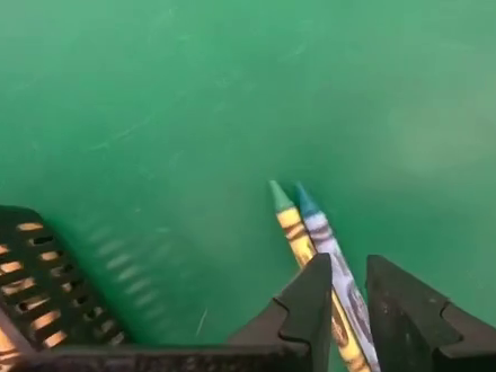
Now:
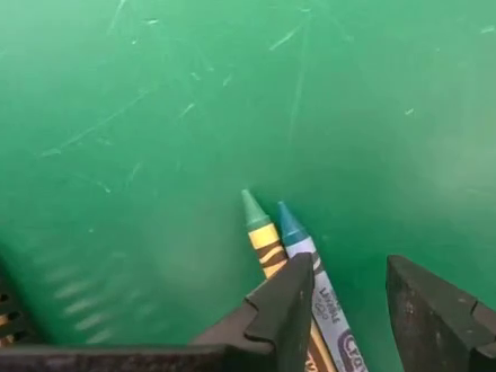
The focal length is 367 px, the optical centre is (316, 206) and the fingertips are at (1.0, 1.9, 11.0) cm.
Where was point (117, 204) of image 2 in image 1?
[158, 188]
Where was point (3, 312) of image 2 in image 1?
[69, 280]
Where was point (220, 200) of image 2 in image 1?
[247, 184]
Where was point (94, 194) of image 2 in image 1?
[137, 180]
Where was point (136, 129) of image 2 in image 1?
[174, 125]
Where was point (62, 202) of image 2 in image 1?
[111, 187]
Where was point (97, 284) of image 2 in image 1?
[144, 255]
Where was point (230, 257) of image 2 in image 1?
[257, 229]
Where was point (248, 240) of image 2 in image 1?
[276, 220]
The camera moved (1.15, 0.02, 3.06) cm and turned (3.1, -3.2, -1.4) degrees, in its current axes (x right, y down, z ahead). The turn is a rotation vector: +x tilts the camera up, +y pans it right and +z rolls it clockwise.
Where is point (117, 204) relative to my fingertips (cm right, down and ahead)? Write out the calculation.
In image 1: (158, 188)
Lens distortion: small
With the camera's turn undone = (158, 188) rotated by (-3.1, 3.2, 1.4) degrees = (182, 205)
Shift in x = 182 - 117 = 65 px
Pixels from centre = 182 - 316 = -134 px
Depth = (focal length · move right - pixels from centre · move ahead) / shift = (367 · 1.15 - (-134) · 3.06) / 65 = (422.05 - (-410.04)) / 65 = 832.09 / 65 = 12.8 cm
Right of the camera = (x - centre x) · depth / focal length = (117 - 316) · 12.8 / 367 = -6.9 cm
Down from the camera = (y - centre y) · depth / focal length = (204 - 206) · 12.8 / 367 = -0.1 cm
Offset = (right, down, depth) - fingertips = (-6.9, -0.1, 12.8) - (1.0, 1.9, 11.0) = (-7.9, -2.0, 1.8) cm
Between the fingers? no
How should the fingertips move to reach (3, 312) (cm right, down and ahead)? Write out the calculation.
In image 1: (69, 280)
Lens distortion: small
With the camera's turn undone = (69, 280) rotated by (-3.1, 3.2, 1.4) degrees = (93, 292)
Shift in x = 93 - 3 = 90 px
Pixels from centre = 93 - 316 = -223 px
Depth = (focal length · move right - pixels from centre · move ahead) / shift = (367 · 1.15 - (-223) · 3.06) / 90 = (422.05 - (-682.38)) / 90 = 1104.43 / 90 = 12.3 cm
Right of the camera ≈ -10.7 cm
Down from the camera ≈ 3.6 cm
Offset = (right, down, depth) - fingertips = (-10.7, 3.6, 12.3) - (1.0, 1.9, 11.0) = (-11.7, 1.7, 1.3) cm
Between the fingers? no
